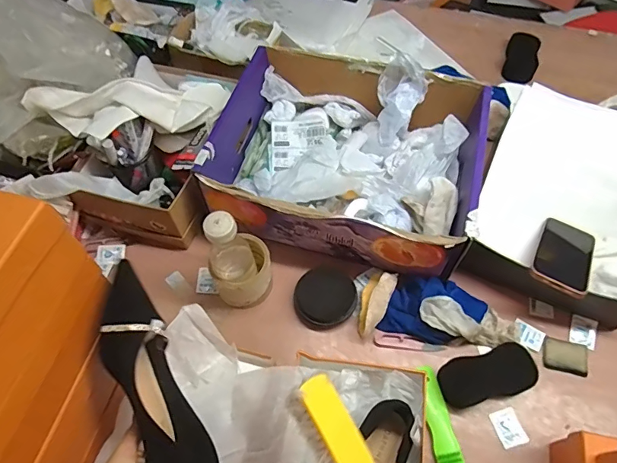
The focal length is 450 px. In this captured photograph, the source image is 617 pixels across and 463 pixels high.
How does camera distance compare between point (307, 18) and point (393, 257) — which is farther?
point (307, 18)

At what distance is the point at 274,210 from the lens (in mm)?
648

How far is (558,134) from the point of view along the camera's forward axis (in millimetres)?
740

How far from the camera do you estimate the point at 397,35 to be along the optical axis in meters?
1.005

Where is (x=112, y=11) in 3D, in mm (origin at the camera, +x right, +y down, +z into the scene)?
(-442, -494, 1009)

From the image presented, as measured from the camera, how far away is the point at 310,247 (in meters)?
0.720

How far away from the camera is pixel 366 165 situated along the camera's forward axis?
0.774 m

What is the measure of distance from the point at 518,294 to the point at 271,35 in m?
0.624

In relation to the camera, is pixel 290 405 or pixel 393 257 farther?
pixel 393 257

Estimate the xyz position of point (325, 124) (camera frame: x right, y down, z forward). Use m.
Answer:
(0.032, -0.194, 0.815)

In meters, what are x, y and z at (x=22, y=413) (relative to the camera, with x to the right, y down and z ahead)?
(-0.253, 0.161, 0.397)

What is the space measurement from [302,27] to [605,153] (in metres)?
0.652

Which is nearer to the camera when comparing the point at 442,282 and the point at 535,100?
the point at 442,282

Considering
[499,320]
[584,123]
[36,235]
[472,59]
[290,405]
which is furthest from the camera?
[472,59]

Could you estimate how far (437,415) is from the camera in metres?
0.600

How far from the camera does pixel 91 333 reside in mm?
471

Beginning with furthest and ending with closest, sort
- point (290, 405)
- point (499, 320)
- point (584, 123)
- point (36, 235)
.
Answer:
1. point (584, 123)
2. point (499, 320)
3. point (290, 405)
4. point (36, 235)

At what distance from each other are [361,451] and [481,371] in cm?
27.2

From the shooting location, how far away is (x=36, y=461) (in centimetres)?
42.9

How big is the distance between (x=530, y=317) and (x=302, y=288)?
1.144 feet

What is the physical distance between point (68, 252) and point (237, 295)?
282 millimetres

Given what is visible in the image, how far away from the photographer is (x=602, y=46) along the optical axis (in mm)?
1017

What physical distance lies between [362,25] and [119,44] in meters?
0.522
